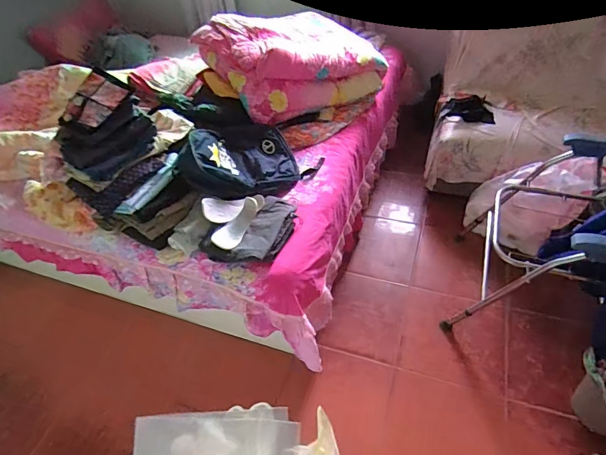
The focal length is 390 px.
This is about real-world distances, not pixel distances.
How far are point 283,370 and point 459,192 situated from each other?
1.124m

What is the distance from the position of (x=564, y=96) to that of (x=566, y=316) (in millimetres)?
1053

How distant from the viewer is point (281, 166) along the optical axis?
4.903 ft

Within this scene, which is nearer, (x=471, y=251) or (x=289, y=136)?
(x=289, y=136)

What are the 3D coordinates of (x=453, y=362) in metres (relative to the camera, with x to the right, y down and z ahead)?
(0.564, 0.507, 1.474)

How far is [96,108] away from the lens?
1.244m

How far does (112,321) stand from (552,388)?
5.629 ft

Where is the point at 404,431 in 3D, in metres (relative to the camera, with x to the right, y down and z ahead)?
(0.354, 0.712, 1.365)

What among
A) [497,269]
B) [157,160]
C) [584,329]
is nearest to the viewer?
[157,160]

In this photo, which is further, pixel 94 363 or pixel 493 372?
pixel 94 363

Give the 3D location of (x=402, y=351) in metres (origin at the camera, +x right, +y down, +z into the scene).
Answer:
(0.384, 0.478, 1.516)

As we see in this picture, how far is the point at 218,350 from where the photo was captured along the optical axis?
1642 mm

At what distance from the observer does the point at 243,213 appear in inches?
51.86

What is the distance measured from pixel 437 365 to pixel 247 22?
1580 millimetres

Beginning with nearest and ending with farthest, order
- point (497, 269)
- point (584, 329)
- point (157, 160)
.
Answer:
point (157, 160) → point (584, 329) → point (497, 269)

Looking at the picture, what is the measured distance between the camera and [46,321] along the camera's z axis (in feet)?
5.442

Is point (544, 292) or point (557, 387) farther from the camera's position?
point (544, 292)

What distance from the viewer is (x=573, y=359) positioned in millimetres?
1456

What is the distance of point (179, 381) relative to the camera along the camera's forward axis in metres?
1.621

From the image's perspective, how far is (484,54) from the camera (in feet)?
6.301

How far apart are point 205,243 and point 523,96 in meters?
1.656

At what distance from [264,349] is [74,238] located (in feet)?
2.808

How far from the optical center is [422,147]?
2.541 m
